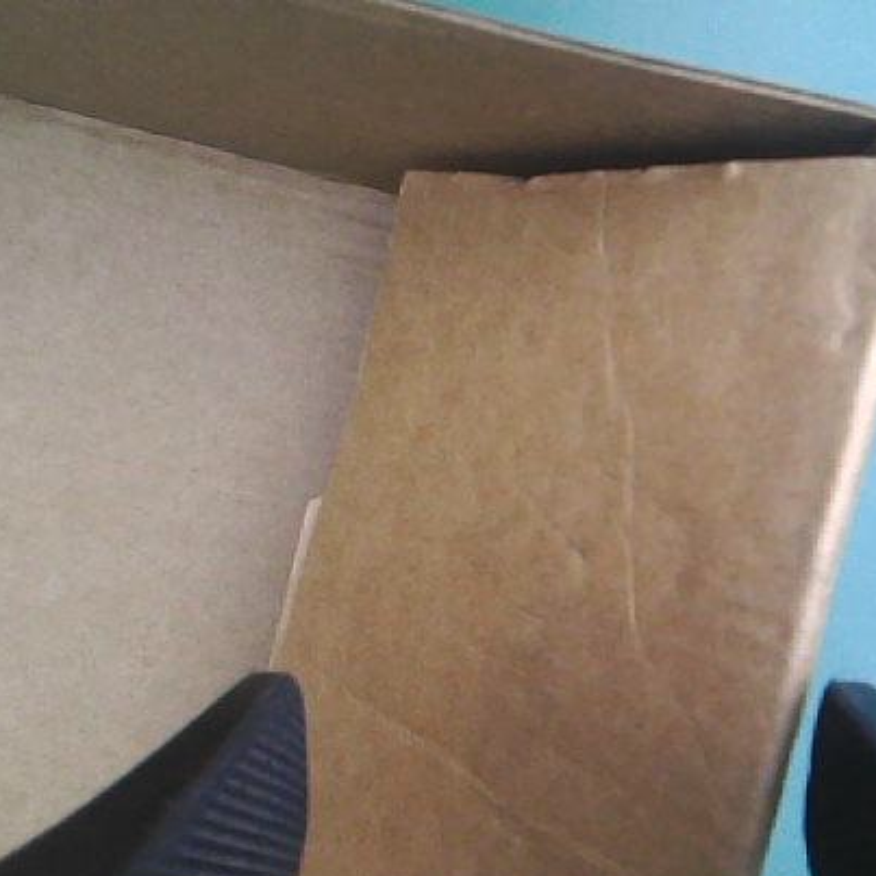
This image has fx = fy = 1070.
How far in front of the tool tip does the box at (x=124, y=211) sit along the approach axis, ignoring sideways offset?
12.2 cm
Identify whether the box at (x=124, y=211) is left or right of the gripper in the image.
left
